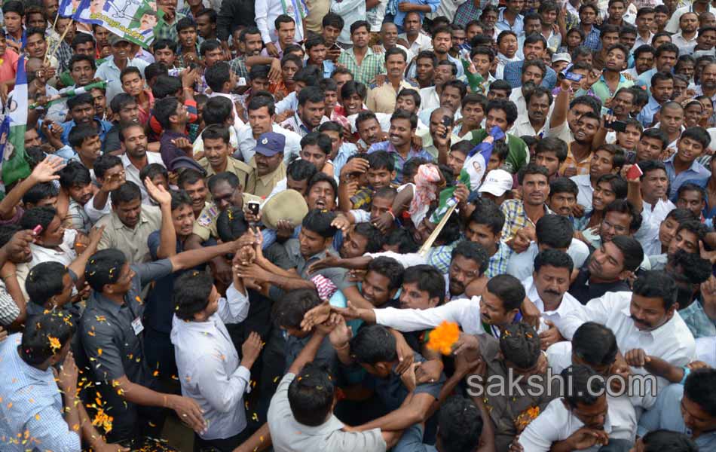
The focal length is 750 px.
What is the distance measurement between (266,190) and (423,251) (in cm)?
184

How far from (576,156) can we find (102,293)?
4.85 m

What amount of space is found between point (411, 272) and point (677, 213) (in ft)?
8.18

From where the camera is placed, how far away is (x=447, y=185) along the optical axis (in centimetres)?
598

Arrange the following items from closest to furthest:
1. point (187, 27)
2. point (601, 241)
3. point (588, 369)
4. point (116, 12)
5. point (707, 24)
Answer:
point (588, 369) < point (601, 241) < point (116, 12) < point (187, 27) < point (707, 24)

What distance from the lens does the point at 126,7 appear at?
8062 millimetres

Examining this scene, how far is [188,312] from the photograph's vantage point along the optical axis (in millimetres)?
4258

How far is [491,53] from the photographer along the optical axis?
9430 millimetres

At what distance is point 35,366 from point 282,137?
3147 mm

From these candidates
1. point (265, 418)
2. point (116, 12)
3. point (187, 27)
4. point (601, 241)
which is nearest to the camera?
point (265, 418)

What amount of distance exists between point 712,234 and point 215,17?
7477 mm

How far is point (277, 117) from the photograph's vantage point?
7.90 metres

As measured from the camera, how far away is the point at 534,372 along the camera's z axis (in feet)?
13.3

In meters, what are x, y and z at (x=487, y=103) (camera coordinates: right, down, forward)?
(1.29, -1.22, 7.50)

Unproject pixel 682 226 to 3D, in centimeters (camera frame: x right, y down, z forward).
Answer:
(234, 0, 543)

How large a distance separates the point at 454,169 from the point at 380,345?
109 inches

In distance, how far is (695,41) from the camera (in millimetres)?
11320

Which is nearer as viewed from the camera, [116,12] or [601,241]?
[601,241]

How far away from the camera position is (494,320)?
4.35m

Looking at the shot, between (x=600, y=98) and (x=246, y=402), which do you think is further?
(x=600, y=98)

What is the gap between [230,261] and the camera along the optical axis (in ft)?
17.5

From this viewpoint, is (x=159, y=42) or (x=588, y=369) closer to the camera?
(x=588, y=369)

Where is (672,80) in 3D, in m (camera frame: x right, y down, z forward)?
(3.85, -1.79, 9.21)
